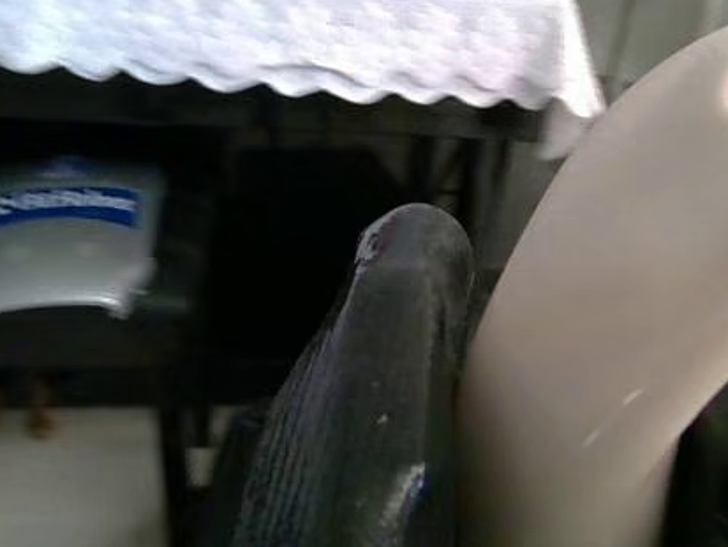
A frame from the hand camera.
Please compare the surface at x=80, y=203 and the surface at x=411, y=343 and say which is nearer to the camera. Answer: The surface at x=411, y=343 is nearer.
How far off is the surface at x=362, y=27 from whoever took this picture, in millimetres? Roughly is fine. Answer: Around 616 mm.
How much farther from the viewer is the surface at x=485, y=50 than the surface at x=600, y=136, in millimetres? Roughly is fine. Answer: My estimate is 571 mm.
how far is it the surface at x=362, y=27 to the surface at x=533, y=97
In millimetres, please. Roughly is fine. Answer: Looks like 174 mm.
